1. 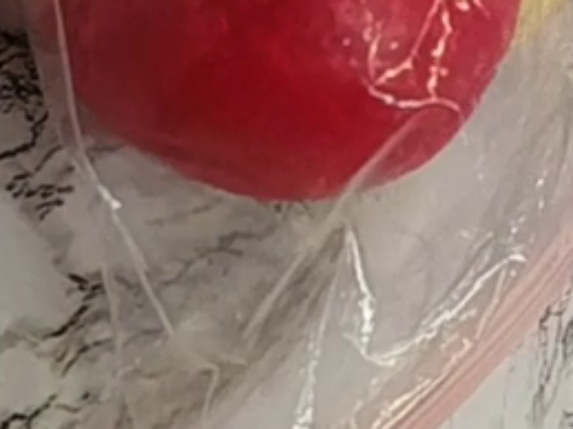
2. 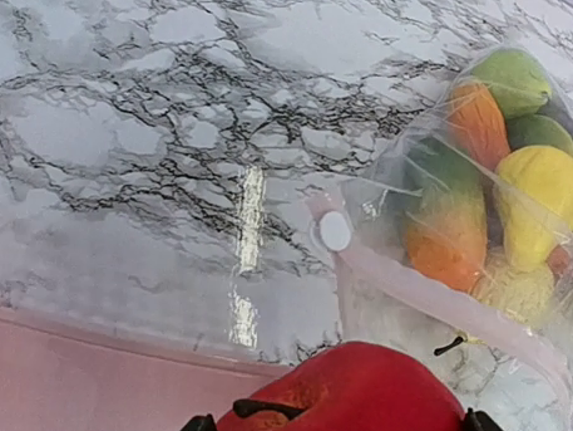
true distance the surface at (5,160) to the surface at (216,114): 6.0 inches.
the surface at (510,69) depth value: 11.7 inches.
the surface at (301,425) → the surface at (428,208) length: 8.2 inches.
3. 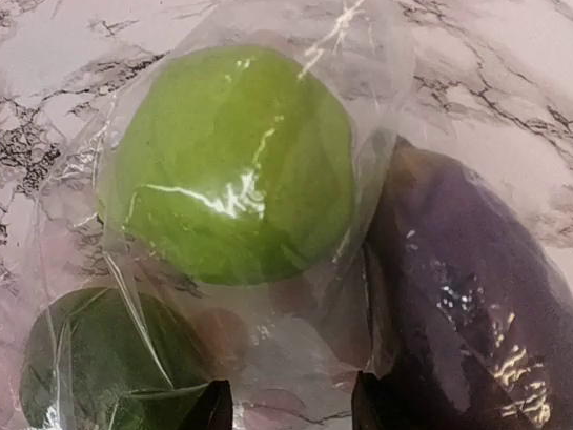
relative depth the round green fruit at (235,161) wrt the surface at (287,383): -1.5 inches.
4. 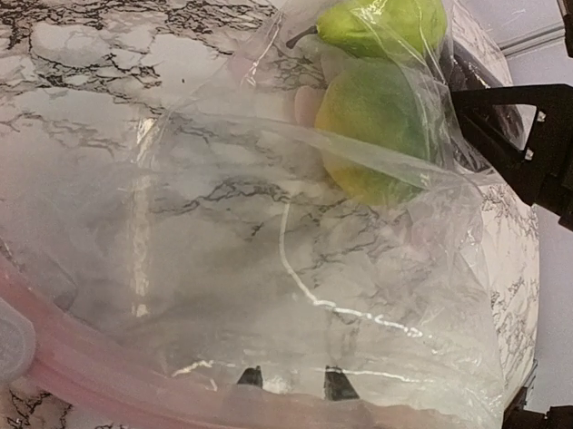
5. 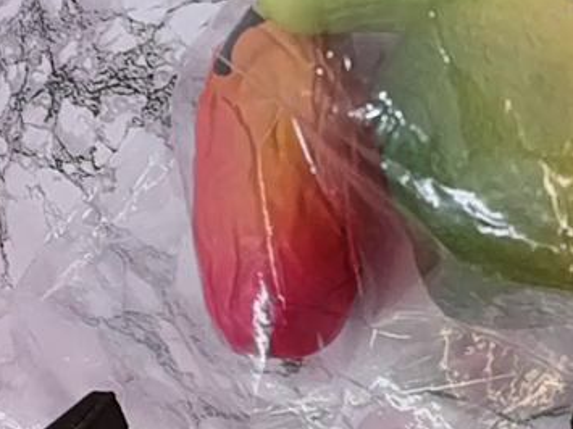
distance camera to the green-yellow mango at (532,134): 3.3 inches.
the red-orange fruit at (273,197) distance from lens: 5.2 inches.
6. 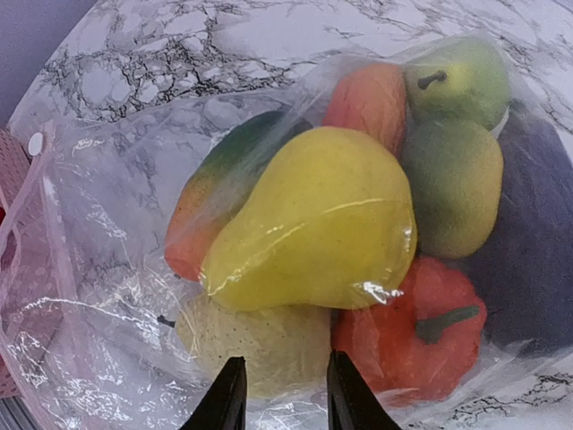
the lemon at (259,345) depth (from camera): 4.7 inches.
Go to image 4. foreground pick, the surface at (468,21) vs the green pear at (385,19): The green pear at (385,19).
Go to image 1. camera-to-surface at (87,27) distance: 3.7 inches.
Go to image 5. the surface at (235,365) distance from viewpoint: 7.4 inches.
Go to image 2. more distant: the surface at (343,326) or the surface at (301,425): The surface at (343,326).
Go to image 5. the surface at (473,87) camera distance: 3.5 inches.
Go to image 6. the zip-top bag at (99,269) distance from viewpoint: 9.0 inches.
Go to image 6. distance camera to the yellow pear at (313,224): 3.7 inches.
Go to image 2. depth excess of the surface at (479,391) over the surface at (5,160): 1.5 inches.
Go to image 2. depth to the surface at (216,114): 11.5 inches.
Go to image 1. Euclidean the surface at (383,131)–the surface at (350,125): 0.2 inches.
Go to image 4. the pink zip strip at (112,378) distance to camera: 3.7 inches.
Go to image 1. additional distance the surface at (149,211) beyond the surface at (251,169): 1.7 inches.
